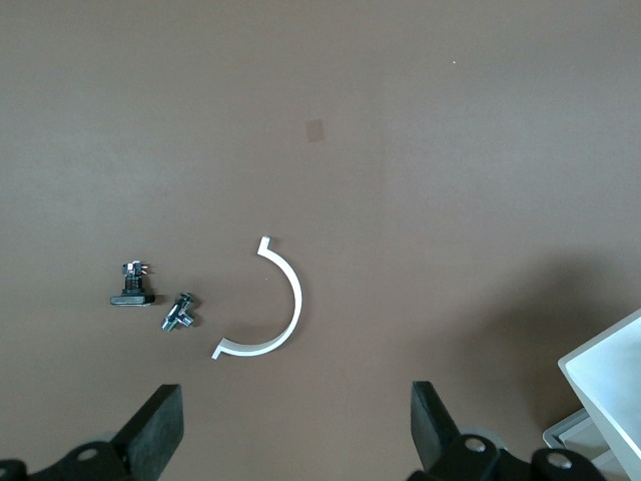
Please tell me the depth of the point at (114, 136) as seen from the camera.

Somewhere near 56.0 centimetres.

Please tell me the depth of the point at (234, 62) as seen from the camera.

Somewhere near 54.6 centimetres.

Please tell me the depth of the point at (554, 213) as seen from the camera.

Somewhere near 55.3 centimetres.

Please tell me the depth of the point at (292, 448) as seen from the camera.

Somewhere near 59.7 centimetres.

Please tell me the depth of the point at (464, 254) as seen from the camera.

Somewhere near 56.2 centimetres.

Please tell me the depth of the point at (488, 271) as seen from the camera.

Somewhere near 56.4 centimetres.

